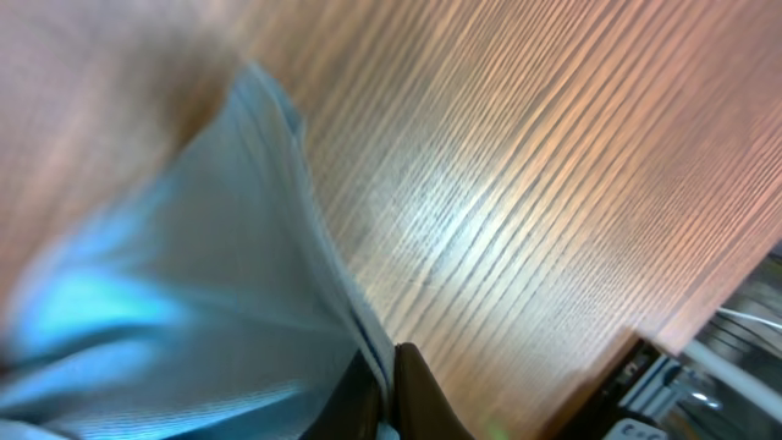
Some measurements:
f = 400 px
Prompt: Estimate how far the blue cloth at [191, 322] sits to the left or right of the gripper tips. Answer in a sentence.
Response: Centering the tool tip on the blue cloth at [191, 322] calls for a sideways translation of 9.0 centimetres to the left.

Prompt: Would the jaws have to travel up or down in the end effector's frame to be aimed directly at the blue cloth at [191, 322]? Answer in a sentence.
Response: For pointing at the blue cloth at [191, 322], the required vertical shift in the end effector's frame is down.

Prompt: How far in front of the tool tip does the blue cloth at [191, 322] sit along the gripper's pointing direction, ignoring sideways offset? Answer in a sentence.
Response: To be level with the blue cloth at [191, 322], the gripper must still advance 7.2 centimetres.

